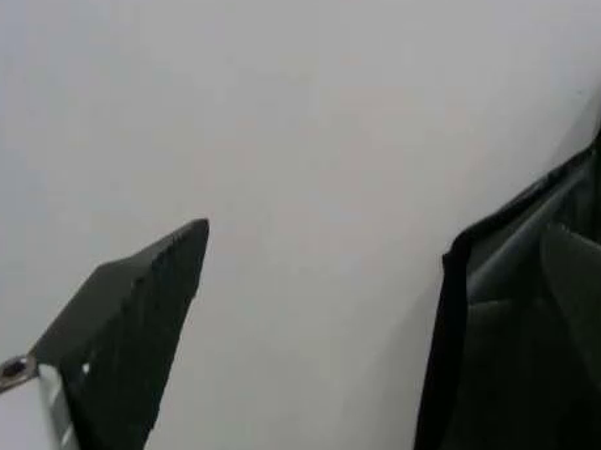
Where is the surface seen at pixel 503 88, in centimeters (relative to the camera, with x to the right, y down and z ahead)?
(19.1, -9.6, 38.4)

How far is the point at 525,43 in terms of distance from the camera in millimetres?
377

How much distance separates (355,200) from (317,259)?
0.06 meters

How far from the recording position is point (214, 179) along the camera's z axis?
0.40m

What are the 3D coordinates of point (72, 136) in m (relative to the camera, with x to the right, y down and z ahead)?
(-0.203, -0.059, 0.400)

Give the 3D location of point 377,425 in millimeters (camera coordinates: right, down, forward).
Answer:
(83, 161, 443)

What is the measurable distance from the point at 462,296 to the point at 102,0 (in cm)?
36.9

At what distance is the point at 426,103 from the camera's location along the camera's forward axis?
388 millimetres

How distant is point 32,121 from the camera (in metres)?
0.40

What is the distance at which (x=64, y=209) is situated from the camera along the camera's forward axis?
41.1cm

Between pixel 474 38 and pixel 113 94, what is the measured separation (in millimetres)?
328

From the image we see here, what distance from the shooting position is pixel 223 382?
43.7 centimetres

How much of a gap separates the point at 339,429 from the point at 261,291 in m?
0.14

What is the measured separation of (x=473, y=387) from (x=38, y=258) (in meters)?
0.42

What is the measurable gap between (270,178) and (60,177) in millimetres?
190

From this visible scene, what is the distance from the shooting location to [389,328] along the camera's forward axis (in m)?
0.42

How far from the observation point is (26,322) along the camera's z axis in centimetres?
42.9

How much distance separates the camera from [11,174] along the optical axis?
1.333ft
